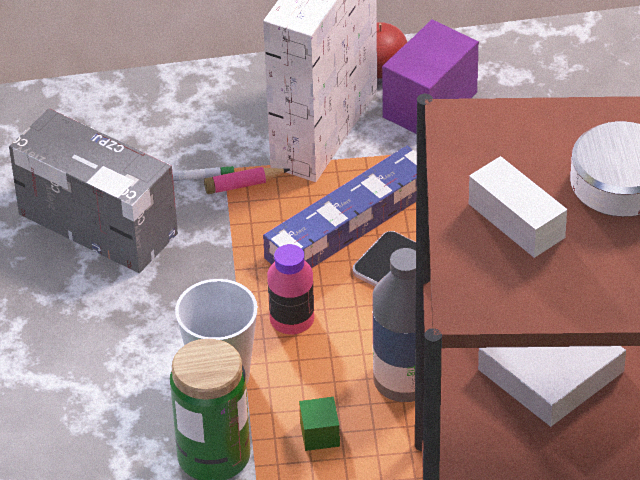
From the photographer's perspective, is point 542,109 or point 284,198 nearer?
point 542,109

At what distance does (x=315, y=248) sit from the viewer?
2795 millimetres

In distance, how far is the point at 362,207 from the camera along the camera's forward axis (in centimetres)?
282.0

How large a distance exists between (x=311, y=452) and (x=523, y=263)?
0.542 metres

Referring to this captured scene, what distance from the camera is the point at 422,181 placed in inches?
93.09

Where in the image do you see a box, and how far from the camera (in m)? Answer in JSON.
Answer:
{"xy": [552, 375], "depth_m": 2.343}

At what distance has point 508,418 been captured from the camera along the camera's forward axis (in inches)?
92.51

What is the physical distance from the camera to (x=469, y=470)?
2311 mm

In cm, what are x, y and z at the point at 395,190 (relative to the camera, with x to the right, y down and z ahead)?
(8.0, -5.3, 283.6)

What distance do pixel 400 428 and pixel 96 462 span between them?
304 mm

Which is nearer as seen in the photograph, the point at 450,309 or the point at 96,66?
the point at 450,309

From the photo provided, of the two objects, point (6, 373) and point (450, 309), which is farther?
point (6, 373)

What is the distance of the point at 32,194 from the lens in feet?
9.300

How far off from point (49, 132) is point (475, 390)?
25.97 inches

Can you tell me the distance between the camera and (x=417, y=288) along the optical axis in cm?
247.0

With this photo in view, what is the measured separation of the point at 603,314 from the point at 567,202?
12.7 cm

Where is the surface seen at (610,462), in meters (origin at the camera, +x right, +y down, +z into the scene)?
(0.252, 0.193, 2.314)

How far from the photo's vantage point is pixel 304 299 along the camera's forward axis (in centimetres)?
271.8
